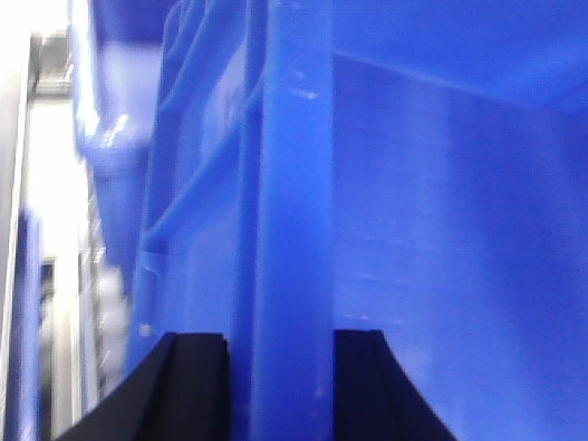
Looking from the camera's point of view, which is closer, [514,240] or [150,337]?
[150,337]

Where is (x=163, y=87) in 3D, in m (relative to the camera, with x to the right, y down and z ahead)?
(-0.061, -0.062, 0.250)

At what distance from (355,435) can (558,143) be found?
0.347 metres

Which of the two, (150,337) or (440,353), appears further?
(440,353)

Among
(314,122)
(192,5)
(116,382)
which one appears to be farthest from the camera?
(116,382)

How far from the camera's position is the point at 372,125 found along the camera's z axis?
0.999 feet

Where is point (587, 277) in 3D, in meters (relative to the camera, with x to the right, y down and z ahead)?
(0.182, 0.035, 0.352)

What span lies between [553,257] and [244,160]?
0.915ft

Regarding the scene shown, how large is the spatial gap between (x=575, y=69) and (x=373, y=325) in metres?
0.201

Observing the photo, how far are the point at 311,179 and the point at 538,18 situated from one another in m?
0.254

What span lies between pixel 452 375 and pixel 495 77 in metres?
0.180

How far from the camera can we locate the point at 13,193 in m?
0.473

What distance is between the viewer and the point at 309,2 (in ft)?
0.397

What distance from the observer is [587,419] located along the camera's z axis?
0.319 metres

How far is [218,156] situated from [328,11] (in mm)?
50

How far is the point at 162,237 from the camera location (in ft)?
0.725

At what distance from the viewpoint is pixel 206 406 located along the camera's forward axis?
0.086 metres

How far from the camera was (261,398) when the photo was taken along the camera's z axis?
87 mm

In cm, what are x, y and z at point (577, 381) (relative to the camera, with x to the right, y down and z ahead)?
(16.2, 9.2, 32.5)

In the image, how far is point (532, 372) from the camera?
30.7cm

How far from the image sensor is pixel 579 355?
33.1cm

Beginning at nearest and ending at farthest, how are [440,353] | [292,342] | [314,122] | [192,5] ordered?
[292,342] < [314,122] < [192,5] < [440,353]

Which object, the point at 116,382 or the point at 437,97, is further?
the point at 116,382
